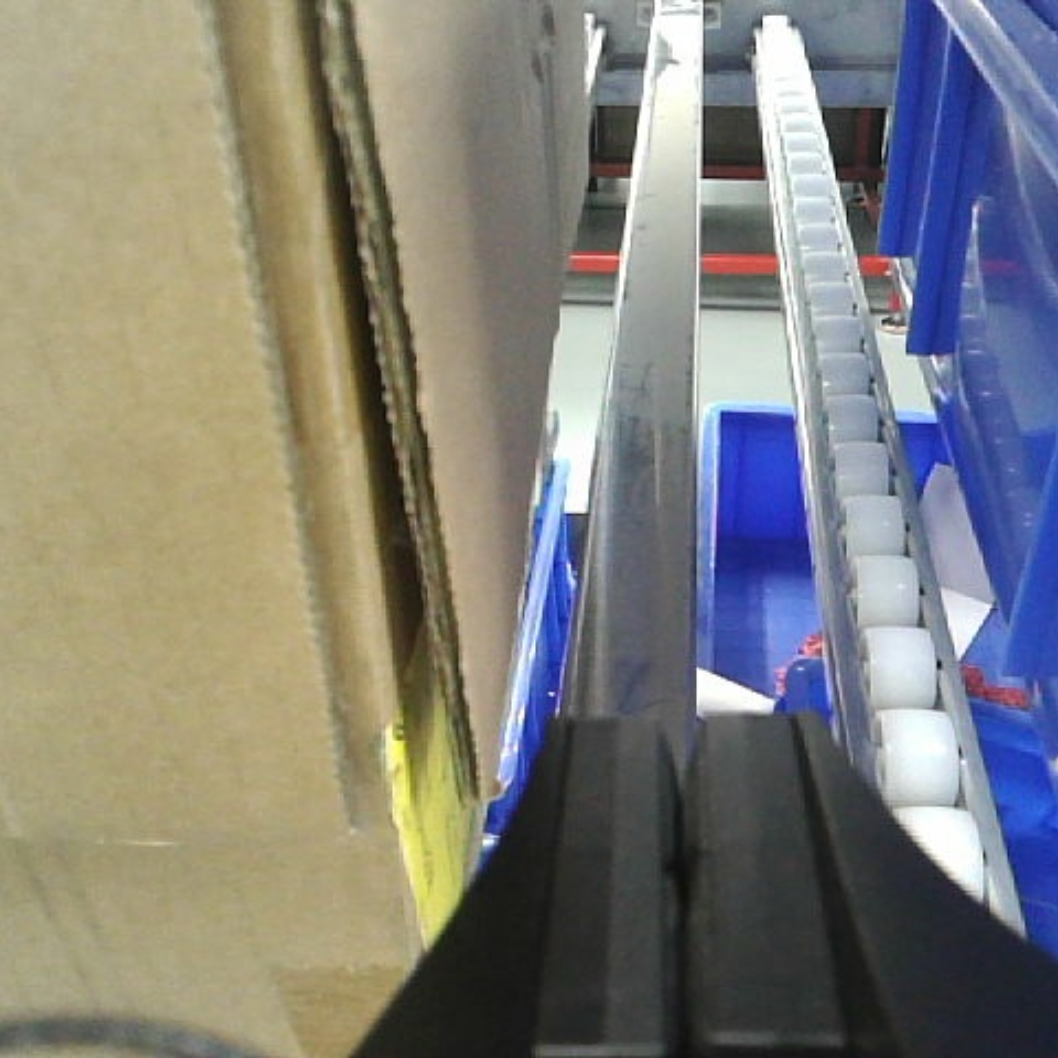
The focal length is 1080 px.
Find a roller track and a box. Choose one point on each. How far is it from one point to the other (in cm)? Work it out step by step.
Roller track: pixel (856, 532), depth ≈ 42.8 cm
Box: pixel (208, 422), depth ≈ 13.7 cm
Gap across the image ≈ 13.4 cm
Depth gap = 42.8 − 13.7 = 29.1 cm
Straight-line distance = √(gap across the image² + depth gap²) = √(13.4² + 29.1²) = 32.0 cm
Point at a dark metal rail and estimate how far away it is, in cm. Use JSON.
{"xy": [649, 441], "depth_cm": 41.3}
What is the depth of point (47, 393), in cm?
13.4
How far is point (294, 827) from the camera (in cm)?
17.3
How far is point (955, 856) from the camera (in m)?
0.331
